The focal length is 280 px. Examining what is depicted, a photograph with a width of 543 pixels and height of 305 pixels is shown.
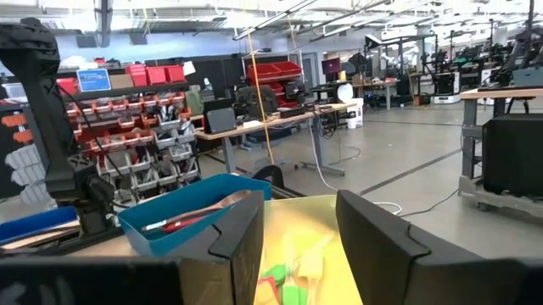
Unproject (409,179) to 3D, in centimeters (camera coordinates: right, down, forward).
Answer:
(137.8, 25.4, 275.7)

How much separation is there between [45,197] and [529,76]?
154.08 inches

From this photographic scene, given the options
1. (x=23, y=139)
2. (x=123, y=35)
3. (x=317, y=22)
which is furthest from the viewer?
(x=317, y=22)

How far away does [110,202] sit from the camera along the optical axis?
56.7cm

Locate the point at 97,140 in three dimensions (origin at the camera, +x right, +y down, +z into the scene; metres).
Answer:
(-1.265, -0.101, 1.966)

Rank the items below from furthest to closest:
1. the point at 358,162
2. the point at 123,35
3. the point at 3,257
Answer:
the point at 123,35 > the point at 358,162 > the point at 3,257

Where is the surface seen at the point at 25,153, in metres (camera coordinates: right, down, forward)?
(-1.921, -0.003, 2.108)

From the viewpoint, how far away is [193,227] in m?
0.43

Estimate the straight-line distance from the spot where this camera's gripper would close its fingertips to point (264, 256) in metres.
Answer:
0.35

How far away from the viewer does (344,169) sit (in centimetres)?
316.8

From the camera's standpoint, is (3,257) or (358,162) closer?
(3,257)

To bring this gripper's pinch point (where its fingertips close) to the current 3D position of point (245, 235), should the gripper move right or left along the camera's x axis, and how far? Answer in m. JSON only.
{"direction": "left", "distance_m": 0.017}

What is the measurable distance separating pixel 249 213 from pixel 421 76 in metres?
6.68

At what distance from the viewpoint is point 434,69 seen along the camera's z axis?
5676 millimetres

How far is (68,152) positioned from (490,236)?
222.1 centimetres

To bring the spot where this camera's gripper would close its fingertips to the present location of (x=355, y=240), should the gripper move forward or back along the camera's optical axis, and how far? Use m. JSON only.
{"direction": "back", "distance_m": 0.023}

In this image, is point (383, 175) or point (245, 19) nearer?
point (383, 175)

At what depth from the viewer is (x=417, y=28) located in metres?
5.65

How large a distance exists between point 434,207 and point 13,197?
4367 millimetres

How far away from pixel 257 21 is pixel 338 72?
6.137 feet

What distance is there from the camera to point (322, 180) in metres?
3.05

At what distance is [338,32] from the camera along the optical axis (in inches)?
216.71

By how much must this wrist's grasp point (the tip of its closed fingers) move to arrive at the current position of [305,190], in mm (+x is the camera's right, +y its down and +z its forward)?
(329, 355, 2727)

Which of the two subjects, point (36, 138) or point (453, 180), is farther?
point (453, 180)

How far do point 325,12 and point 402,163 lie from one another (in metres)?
3.61

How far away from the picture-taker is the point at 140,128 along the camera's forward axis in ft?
6.81

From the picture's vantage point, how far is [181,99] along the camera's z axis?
84.15 inches
